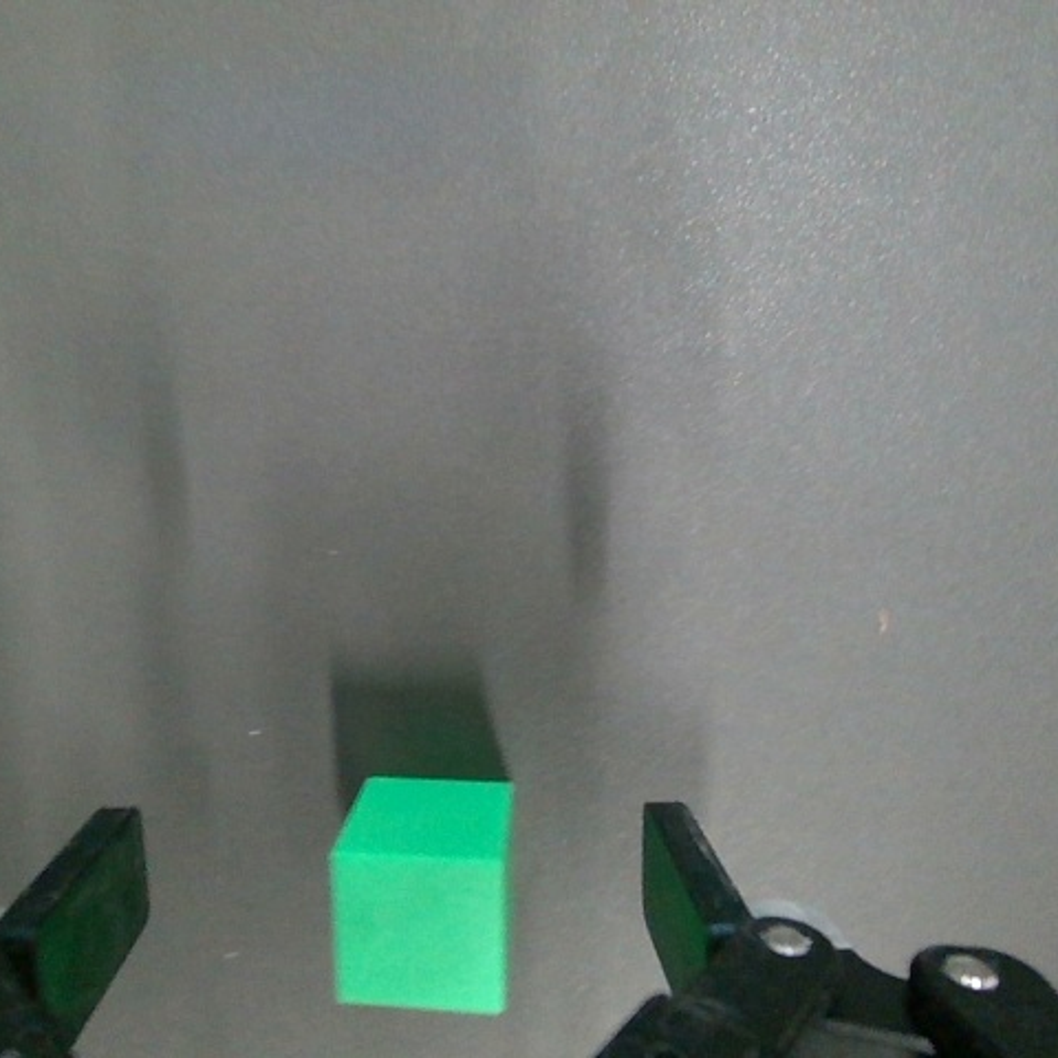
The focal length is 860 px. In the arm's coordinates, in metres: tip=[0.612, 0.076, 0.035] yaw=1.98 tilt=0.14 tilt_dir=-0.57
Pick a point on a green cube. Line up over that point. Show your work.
Green cube: at (426, 893)
Where the gripper would land: (409, 820)
Error right in the image: about 0.005 m
Error up in the image: about -0.011 m
Image right, in the arm's axes = (cos(yaw), sin(yaw)) = (cos(1.98), sin(1.98)) = (-0.398, 0.917)
Image up, in the arm's axes = (-sin(yaw), cos(yaw)) = (-0.917, -0.398)
Move = error right * image right + error up * image up = 0.005 * (-0.398, 0.917) + (-0.011) * (-0.917, -0.398) = (0.008, 0.009) m
Goal = tip + move = (0.612, 0.076) + (0.008, 0.009) = (0.620, 0.085) m
Length of the move = sqrt(0.008^2 + 0.009^2) = 0.012 m
Already lined up (within 0.02 m)? 0.012 < 0.02, so yes
